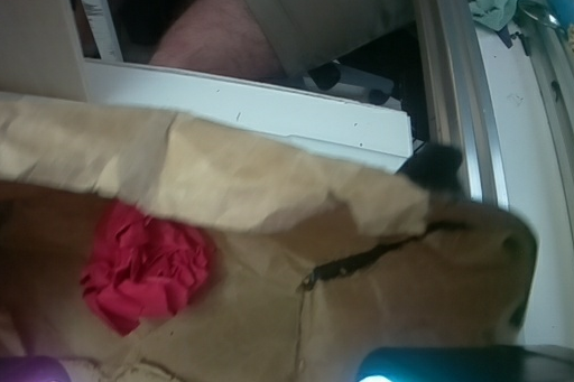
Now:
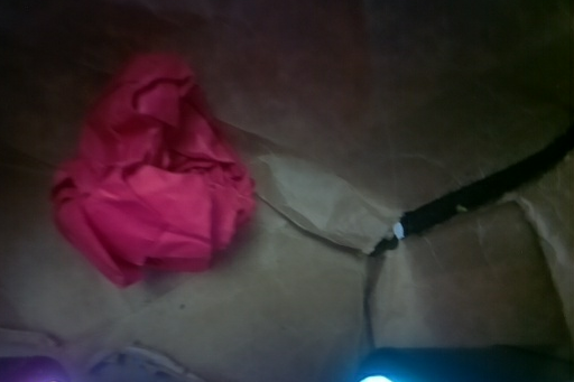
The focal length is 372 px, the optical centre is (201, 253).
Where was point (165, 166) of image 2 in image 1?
[143, 261]
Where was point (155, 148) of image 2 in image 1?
[134, 257]
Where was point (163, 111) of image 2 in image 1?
[134, 241]
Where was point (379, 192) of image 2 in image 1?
[298, 251]
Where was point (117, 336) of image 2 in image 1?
[131, 356]
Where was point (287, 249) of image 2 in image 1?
[243, 287]
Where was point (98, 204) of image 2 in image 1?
[105, 298]
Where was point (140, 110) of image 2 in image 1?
[122, 243]
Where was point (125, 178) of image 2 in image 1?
[117, 284]
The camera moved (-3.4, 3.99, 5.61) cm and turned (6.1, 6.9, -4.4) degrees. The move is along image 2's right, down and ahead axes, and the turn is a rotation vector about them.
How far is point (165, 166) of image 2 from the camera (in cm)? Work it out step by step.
In image 1: (143, 261)
Lens distortion: small
With the camera's turn undone = (143, 261) rotated by (-6.1, -6.9, 4.4) degrees = (93, 295)
Disparity in y = 295 − 166 = 129 px
Pixels from centre = 295 − 253 = 42 px
Depth = (focal length × move down − pixels from centre × move ahead) / disparity = (372 × 3.99 − 42 × 5.61) / 129 = (1484.28 − 235.62) / 129 = 1248.66 / 129 = 9.7 cm
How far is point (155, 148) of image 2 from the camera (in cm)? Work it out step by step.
In image 1: (134, 257)
Lens distortion: small
With the camera's turn undone = (134, 257) rotated by (-6.1, -6.9, 4.4) degrees = (84, 290)
Disparity in y = 290 − 148 = 142 px
Pixels from centre = 290 − 253 = 37 px
Depth = (focal length × move down − pixels from centre × move ahead) / disparity = (372 × 3.99 − 37 × 5.61) / 142 = (1484.28 − 207.57) / 142 = 1276.71 / 142 = 9.0 cm
